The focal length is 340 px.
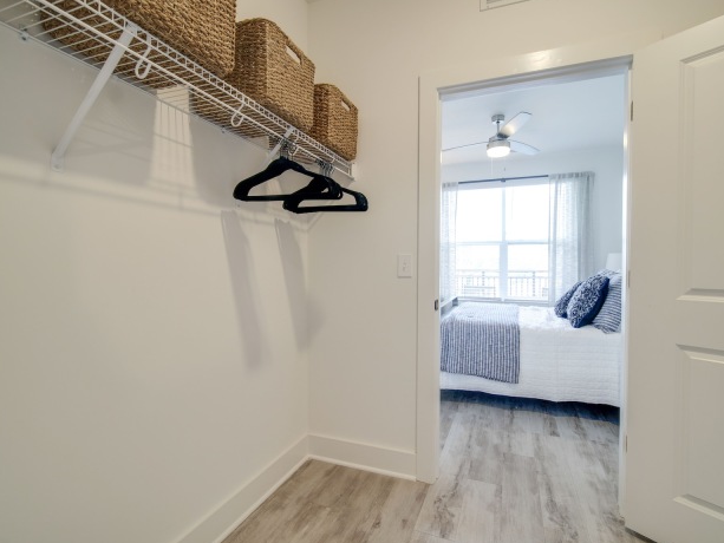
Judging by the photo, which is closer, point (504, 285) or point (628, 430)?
point (628, 430)

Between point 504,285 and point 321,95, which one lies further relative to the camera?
point 504,285

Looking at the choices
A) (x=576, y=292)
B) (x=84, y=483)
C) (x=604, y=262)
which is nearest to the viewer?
(x=84, y=483)

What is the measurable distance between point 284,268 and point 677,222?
5.64 ft

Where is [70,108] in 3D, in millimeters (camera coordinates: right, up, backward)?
(-755, 430, -958)

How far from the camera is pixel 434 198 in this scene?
1654 mm

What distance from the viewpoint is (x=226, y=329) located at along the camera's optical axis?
1447mm

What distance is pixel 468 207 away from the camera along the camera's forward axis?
5.01 meters

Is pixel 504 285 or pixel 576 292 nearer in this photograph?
pixel 576 292

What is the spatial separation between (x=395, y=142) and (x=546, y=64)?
757 mm

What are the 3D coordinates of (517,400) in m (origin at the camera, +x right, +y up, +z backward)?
(1.36, -1.11, -2.77)

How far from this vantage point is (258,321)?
1.61 m

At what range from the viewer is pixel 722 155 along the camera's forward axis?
1069mm

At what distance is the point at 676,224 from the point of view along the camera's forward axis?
1.17 meters

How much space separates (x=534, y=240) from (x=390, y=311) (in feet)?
12.2

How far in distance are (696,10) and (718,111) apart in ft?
1.61

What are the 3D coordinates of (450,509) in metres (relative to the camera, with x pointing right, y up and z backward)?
(0.41, -1.08, -1.50)

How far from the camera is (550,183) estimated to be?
14.4 feet

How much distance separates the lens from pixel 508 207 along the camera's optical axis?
4.73 meters

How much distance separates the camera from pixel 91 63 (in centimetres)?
98

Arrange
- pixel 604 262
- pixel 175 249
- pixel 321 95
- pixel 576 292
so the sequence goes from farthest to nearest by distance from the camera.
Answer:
1. pixel 604 262
2. pixel 576 292
3. pixel 321 95
4. pixel 175 249

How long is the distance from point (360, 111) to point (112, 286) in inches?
55.1

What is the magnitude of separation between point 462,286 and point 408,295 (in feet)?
12.1
